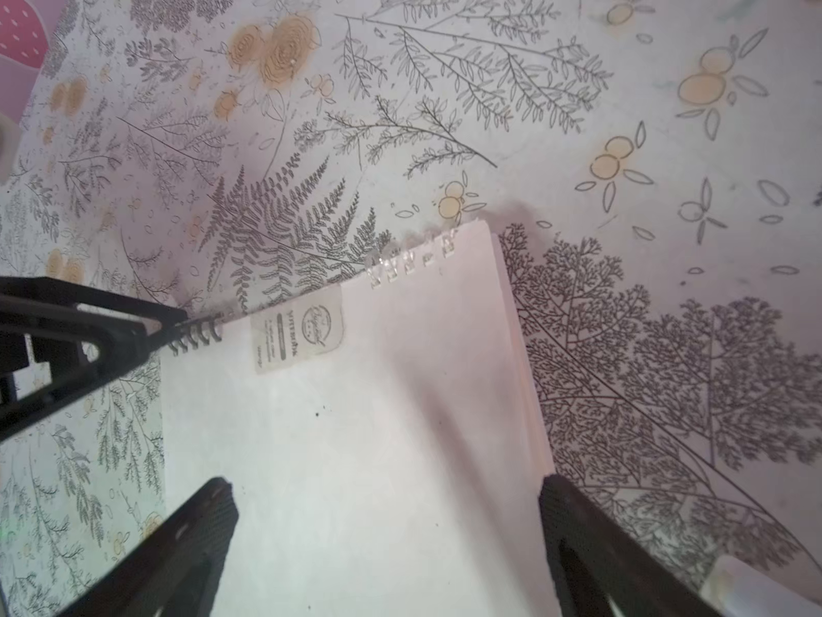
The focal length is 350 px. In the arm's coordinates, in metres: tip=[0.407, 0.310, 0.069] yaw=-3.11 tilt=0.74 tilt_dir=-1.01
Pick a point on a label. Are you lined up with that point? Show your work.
Label: pixel (298, 330)
Spot straight below the gripper: (437, 455)
Offset right in the picture ≈ -0.076 m
Offset up in the picture ≈ 0.050 m
Picture right, in the arm's axes = (cos(yaw), sin(yaw)) = (cos(-3.11), sin(-3.11)) = (-1.000, -0.032)
Picture up, in the arm's axes = (-sin(yaw), cos(yaw)) = (0.032, -1.000)
Move = offset right × picture right + offset up × picture up = -0.076 × (-1.000, -0.032) + 0.050 × (0.032, -1.000) = (0.078, -0.048) m
Goal = tip + move = (0.407, 0.310) + (0.078, -0.048) = (0.485, 0.262) m
Length of the move = √(0.078² + (-0.048)²) = 0.092 m
Lined up (within 0.02 m)? 0.092 ≥ 0.02, so no
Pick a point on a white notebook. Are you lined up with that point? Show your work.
White notebook: pixel (376, 446)
Spot straight below the gripper: (437, 455)
Offset right in the picture ≈ -0.027 m
Offset up in the picture ≈ 0.002 m
Picture right, in the arm's axes = (cos(yaw), sin(yaw)) = (cos(-3.11), sin(-3.11)) = (-1.000, -0.032)
Picture up, in the arm's axes = (-sin(yaw), cos(yaw)) = (0.032, -1.000)
Move = offset right × picture right + offset up × picture up = -0.027 × (-1.000, -0.032) + 0.002 × (0.032, -1.000) = (0.027, -0.001) m
Goal = tip + move = (0.407, 0.310) + (0.027, -0.001) = (0.434, 0.309) m
Length of the move = √(0.027² + (-0.001)²) = 0.027 m
Lined up (within 0.02 m)? 0.027 ≥ 0.02, so no
